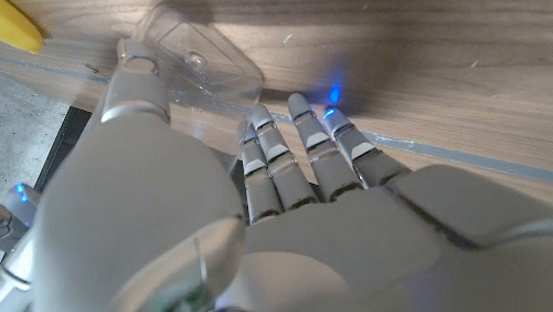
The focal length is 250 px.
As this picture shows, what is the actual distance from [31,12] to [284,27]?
0.710 feet

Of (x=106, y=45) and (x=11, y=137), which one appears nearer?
(x=106, y=45)

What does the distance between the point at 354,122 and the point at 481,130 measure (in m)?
0.069

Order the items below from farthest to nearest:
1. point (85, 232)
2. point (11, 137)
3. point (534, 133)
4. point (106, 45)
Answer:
point (11, 137) → point (106, 45) → point (534, 133) → point (85, 232)

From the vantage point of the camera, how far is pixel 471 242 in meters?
0.060

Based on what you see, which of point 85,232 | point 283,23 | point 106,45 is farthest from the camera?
point 106,45

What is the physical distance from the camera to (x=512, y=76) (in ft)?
0.373

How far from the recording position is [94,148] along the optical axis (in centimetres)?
5.7

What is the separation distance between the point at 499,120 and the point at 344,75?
0.269 feet

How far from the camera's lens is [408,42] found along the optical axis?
111 mm

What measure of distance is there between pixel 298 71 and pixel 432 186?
10.0 centimetres

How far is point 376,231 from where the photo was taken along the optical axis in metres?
0.064

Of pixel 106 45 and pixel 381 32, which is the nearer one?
pixel 381 32

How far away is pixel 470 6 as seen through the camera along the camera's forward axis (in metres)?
0.091

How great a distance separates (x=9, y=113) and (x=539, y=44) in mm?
932

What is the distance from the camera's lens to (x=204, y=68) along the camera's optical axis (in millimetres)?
132

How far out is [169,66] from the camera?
0.408ft

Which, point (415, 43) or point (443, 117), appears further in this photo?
point (443, 117)

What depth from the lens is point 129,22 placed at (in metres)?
0.150

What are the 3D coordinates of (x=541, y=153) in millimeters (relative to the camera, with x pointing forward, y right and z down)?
(159, 151, -2)

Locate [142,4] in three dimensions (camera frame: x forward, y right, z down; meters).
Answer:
(0.132, -0.078, -0.080)

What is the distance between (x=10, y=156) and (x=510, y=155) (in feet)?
3.199

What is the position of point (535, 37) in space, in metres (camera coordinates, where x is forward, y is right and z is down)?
(0.095, 0.090, -0.039)
